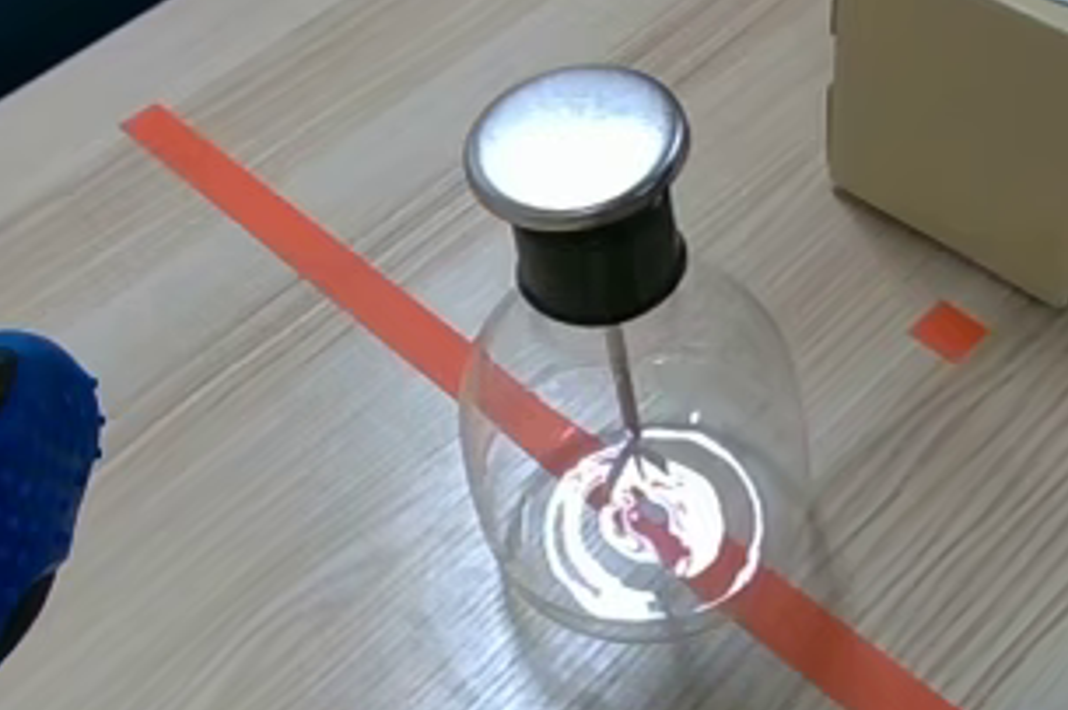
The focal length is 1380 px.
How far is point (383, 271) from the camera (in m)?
0.499
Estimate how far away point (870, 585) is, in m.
0.389
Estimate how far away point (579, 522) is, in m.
0.351
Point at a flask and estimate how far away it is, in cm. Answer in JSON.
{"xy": [635, 431], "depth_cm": 33.7}
